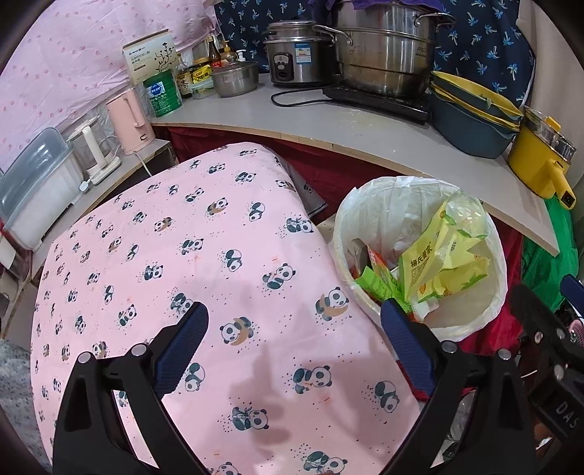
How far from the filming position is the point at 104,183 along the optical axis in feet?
1.794

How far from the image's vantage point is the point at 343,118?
44.7cm

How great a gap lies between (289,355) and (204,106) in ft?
2.655

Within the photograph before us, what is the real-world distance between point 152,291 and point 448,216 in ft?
1.287

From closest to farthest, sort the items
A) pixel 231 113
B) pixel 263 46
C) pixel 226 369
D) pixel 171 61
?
pixel 226 369 < pixel 231 113 < pixel 171 61 < pixel 263 46

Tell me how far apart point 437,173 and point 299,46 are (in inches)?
22.80

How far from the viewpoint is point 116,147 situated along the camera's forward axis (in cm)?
63.7

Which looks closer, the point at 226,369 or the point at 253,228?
the point at 226,369

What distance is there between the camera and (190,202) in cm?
35.3

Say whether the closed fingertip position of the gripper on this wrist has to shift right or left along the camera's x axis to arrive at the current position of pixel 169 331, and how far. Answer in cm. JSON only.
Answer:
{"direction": "left", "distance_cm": 5.2}

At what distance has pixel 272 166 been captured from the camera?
0.384 metres

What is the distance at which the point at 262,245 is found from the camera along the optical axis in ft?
0.916

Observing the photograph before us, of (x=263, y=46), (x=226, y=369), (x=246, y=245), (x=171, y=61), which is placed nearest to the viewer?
(x=226, y=369)

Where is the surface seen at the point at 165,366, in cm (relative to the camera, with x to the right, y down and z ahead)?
(-4.7, 4.8, 6.4)

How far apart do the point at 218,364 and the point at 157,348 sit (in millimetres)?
151

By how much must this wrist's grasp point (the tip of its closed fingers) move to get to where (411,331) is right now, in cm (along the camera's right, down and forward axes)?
(5.0, 0.4, -5.2)

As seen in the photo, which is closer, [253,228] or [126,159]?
[253,228]

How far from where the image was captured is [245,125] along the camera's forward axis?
467 mm

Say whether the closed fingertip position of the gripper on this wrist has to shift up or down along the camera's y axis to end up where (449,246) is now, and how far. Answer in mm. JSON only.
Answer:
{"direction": "up", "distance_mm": 24}

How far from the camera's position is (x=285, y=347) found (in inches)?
7.71

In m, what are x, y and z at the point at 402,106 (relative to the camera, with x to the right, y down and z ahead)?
(0.252, -0.300, 0.408)

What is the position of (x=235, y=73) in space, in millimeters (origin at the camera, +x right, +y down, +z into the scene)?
(-200, -570, 612)

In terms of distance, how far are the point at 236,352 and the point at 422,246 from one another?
0.292m

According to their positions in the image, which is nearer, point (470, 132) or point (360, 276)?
point (360, 276)

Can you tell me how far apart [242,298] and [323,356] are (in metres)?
0.106

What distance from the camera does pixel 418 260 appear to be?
302mm

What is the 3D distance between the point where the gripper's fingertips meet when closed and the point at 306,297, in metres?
0.101
